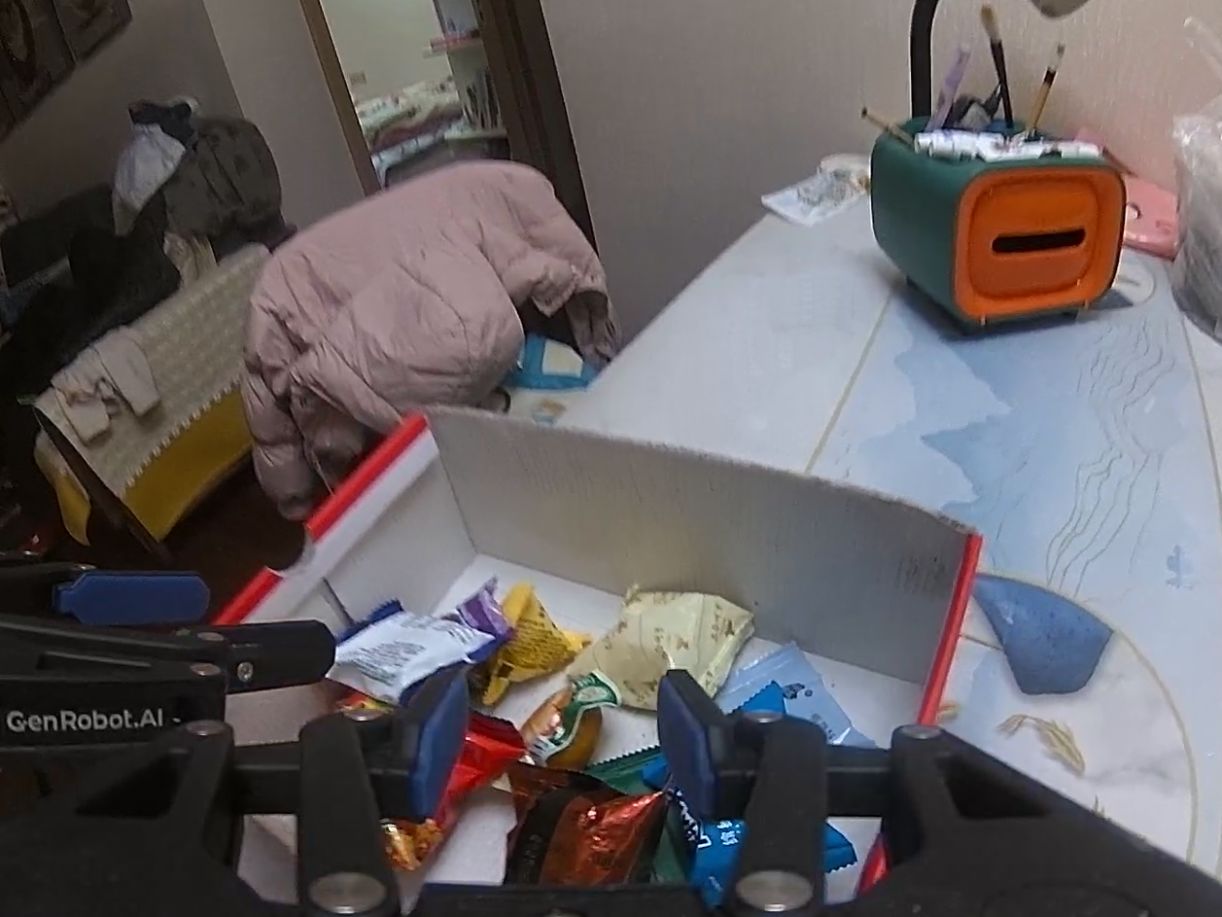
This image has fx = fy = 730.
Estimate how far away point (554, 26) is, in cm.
100.9
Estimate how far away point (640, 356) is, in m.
0.569
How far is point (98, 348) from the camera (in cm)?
136.2
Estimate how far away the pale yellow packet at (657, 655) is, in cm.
34.0
